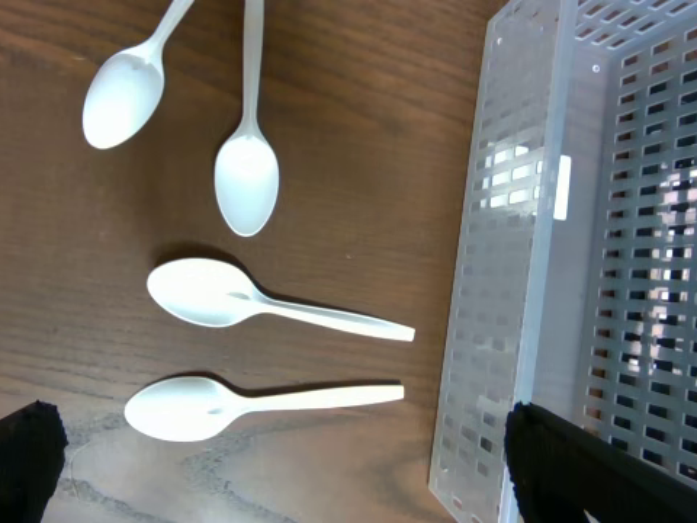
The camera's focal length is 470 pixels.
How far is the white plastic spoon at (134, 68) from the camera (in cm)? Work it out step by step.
Physical size ≈ 3.2 cm
Endpoints: (111, 57), (163, 83)
Size in pixels = √((163 − 111)² + (83 − 57)²) = 58 px
Depth = focal length × physical size ÷ size in pixels = 470 × 3.2 ÷ 58 = 25.9 cm
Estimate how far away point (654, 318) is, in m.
0.28
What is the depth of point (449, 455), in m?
0.29
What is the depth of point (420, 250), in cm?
30.6
